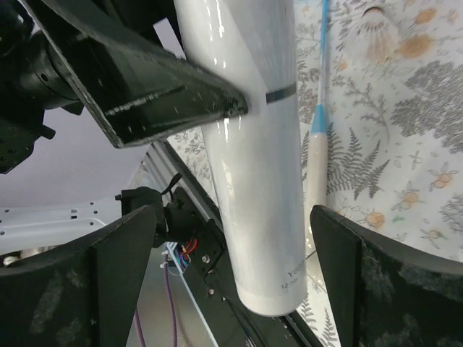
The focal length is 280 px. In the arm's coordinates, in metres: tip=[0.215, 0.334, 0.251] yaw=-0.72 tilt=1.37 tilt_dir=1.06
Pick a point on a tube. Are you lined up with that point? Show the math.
Tube: pixel (240, 39)
Where the gripper would land if lowered straight down: (280, 226)
Error right in the picture: about 0.037 m (as if seen from straight overhead; perspective puts the point's pixel left of the landing spot)
Error up in the picture: about 0.073 m
Picture right, in the arm's axes = (cos(yaw), sin(yaw)) = (cos(-0.72), sin(-0.72)) = (0.752, -0.659)
Picture up, in the arm's axes = (-sin(yaw), cos(yaw)) = (0.659, 0.752)
Move = error right * picture right + error up * picture up = 0.037 * (0.752, -0.659) + 0.073 * (0.659, 0.752) = (0.076, 0.031) m
Target = tip + move = (0.215, 0.334) + (0.076, 0.031) = (0.291, 0.365) m
Distance to move = sqrt(0.076^2 + 0.031^2) = 0.082 m
Lined up (within 0.02 m)? 0.082 >= 0.02, so no
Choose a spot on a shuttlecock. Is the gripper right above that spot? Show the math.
Shuttlecock: pixel (372, 40)
Where the gripper would land if lowered straight down: (280, 226)
Error right in the picture: about 0.039 m
Error up in the picture: about 0.276 m
Picture right, in the arm's axes = (cos(yaw), sin(yaw)) = (cos(-0.72), sin(-0.72)) = (0.752, -0.659)
Picture up, in the arm's axes = (-sin(yaw), cos(yaw)) = (0.659, 0.752)
Move = error right * picture right + error up * picture up = 0.039 * (0.752, -0.659) + 0.276 * (0.659, 0.752) = (0.211, 0.182) m
Target = tip + move = (0.215, 0.334) + (0.211, 0.182) = (0.426, 0.516) m
Distance to move = sqrt(0.211^2 + 0.182^2) = 0.279 m
Lined up (within 0.02 m)? 0.279 >= 0.02, so no
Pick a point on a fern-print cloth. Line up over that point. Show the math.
Fern-print cloth: pixel (396, 111)
Where the gripper would land if lowered straight down: (280, 226)
Error right in the picture: about 0.041 m
Error up in the picture: about 0.161 m
Picture right, in the arm's axes = (cos(yaw), sin(yaw)) = (cos(-0.72), sin(-0.72)) = (0.752, -0.659)
Picture up, in the arm's axes = (-sin(yaw), cos(yaw)) = (0.659, 0.752)
Move = error right * picture right + error up * picture up = 0.041 * (0.752, -0.659) + 0.161 * (0.659, 0.752) = (0.137, 0.094) m
Target = tip + move = (0.215, 0.334) + (0.137, 0.094) = (0.352, 0.428) m
Distance to move = sqrt(0.137^2 + 0.094^2) = 0.166 m
Lined up before the move (within 0.02 m)? 0.166 >= 0.02, so no
